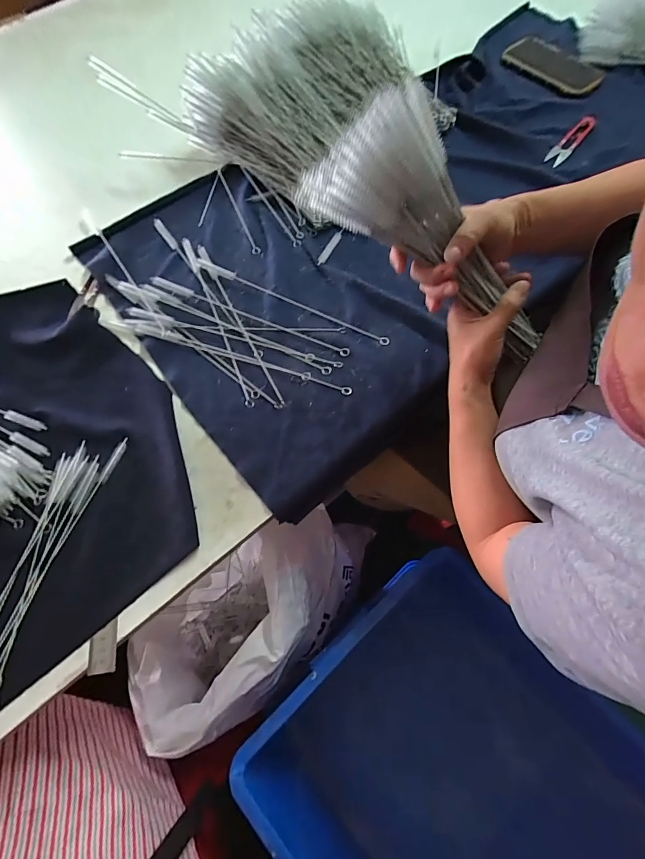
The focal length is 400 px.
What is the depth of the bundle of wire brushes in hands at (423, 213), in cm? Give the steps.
Opposite edges: (301, 181), (540, 340)
Physical size ≈ 27.0 cm
Size in pixels = √((540 − 301)² + (340 − 181)²) = 287 px
Distance = focal length × physical size ÷ size in pixels = 400 × 27.0 ÷ 287 = 37.6 cm
